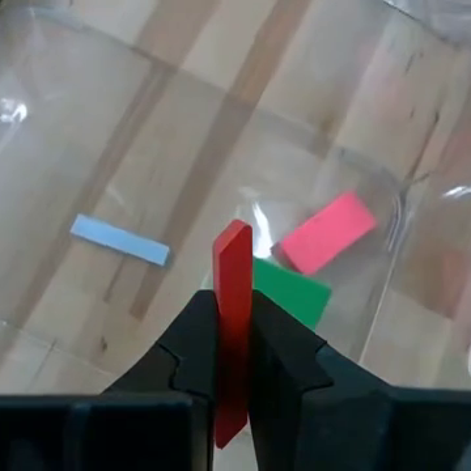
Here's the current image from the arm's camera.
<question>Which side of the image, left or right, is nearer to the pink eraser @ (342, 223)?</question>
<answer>right</answer>
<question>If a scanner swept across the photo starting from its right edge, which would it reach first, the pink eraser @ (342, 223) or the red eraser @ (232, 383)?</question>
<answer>the pink eraser</answer>
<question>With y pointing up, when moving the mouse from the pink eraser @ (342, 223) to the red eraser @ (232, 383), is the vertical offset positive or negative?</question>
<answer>negative</answer>
